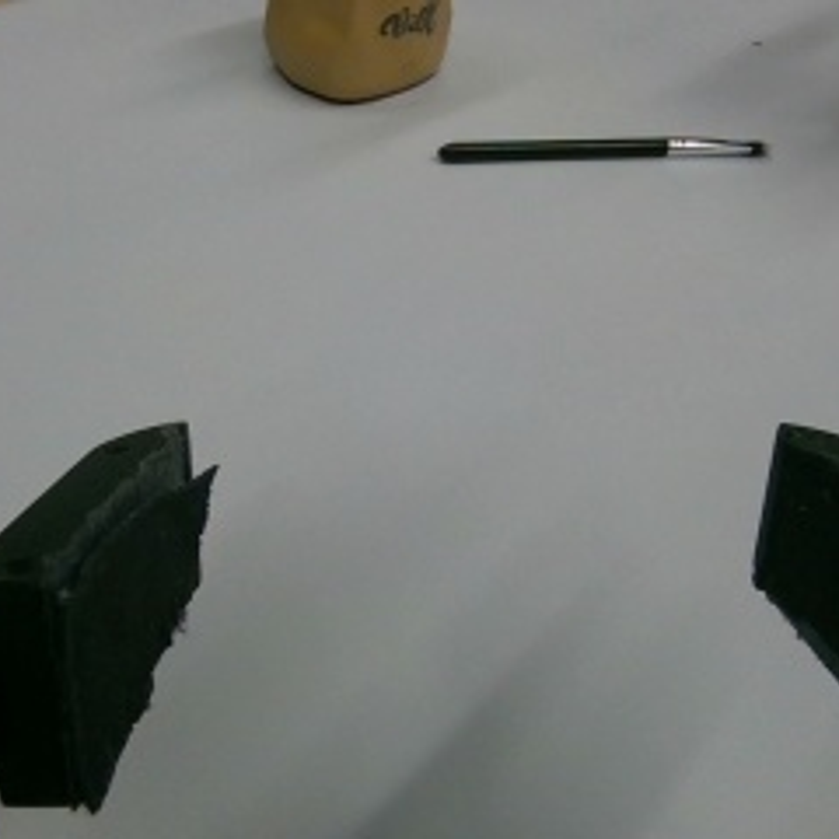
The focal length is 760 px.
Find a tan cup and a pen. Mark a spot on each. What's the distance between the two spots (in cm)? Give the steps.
Tan cup: pixel (354, 47), depth ≈ 31.4 cm
Pen: pixel (637, 148), depth ≈ 32.8 cm
Gap in the image plane ≈ 12.7 cm
Depth gap = 32.8 - 31.4 = 1.4 cm
Total distance = √(gap in the image plane² + depth gap²) = √(12.7² + 1.4²) = 12.8 cm
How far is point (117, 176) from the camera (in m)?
0.285
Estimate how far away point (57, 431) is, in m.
0.207
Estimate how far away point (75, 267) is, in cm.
25.0
